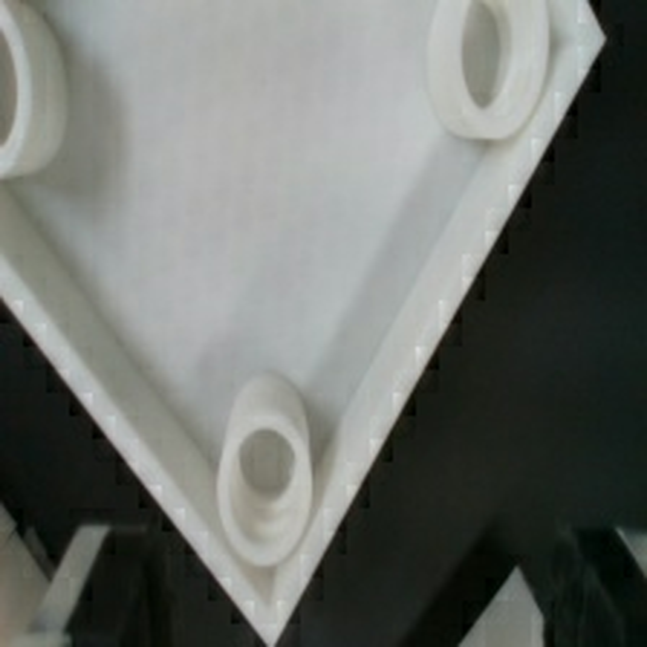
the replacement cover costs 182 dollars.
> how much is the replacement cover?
182 dollars
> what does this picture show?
it's a close-up of a white, shallow, rimmed part with hollow round posts, lying on a dark background.
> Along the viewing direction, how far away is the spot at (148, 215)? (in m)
approximately 0.166 m
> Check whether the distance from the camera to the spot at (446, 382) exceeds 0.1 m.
yep
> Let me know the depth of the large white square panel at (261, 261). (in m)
approximately 0.172 m
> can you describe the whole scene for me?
a white tray-like part with raised edges sits on a dark surface, with one corner pointing toward the bottom of the view. three hollow white round posts stand inside it, near its corners. some dark and pale shapes, probably parts of the gripper, show along the bottom edge.
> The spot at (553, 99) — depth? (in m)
approximately 0.150 m
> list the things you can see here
a white panel with a raised rim, three hollow white posts, a dark surface, and some dark and pale shapes along the bottom.
